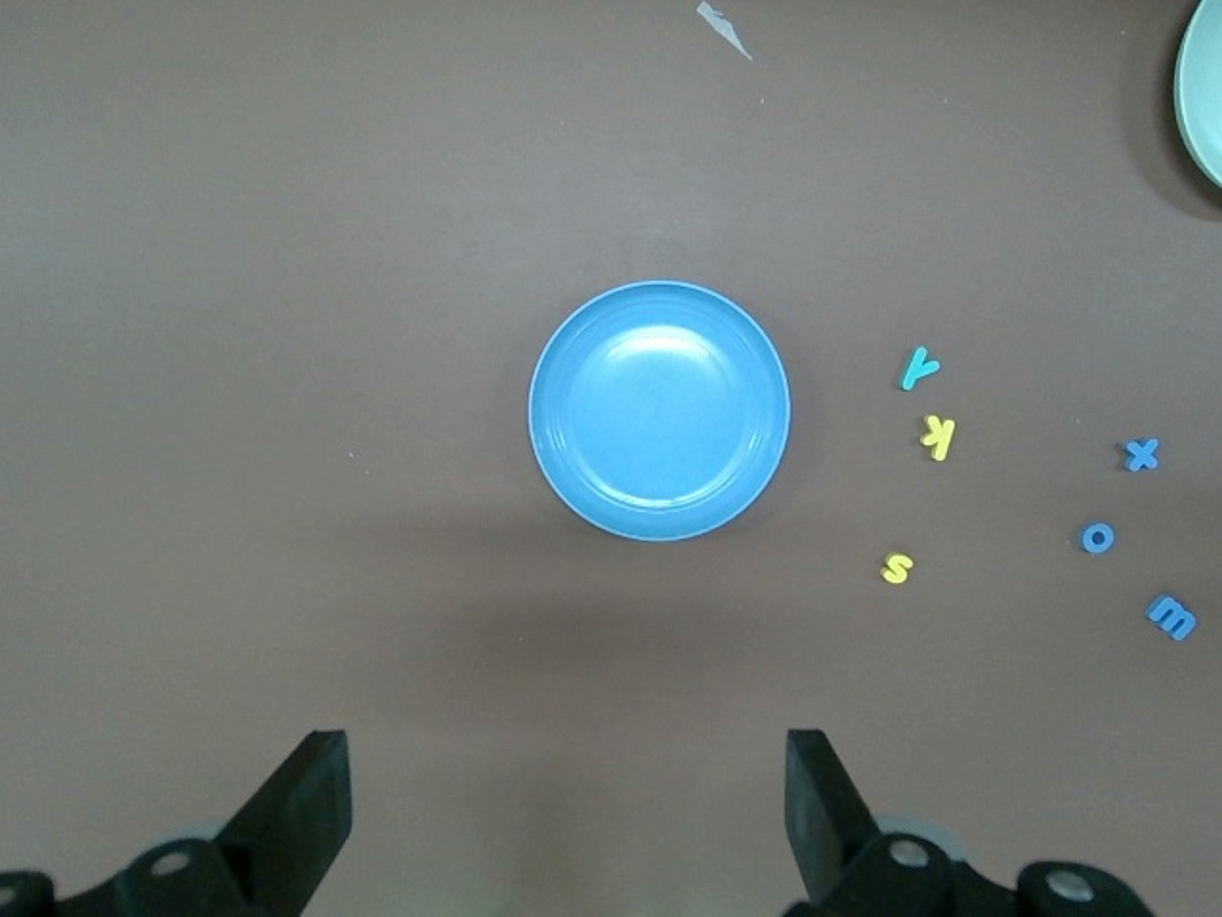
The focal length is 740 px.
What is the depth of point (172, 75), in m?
0.545
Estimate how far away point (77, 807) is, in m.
0.633
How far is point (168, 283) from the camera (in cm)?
56.8
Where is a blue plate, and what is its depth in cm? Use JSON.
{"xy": [659, 407], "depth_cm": 57.6}
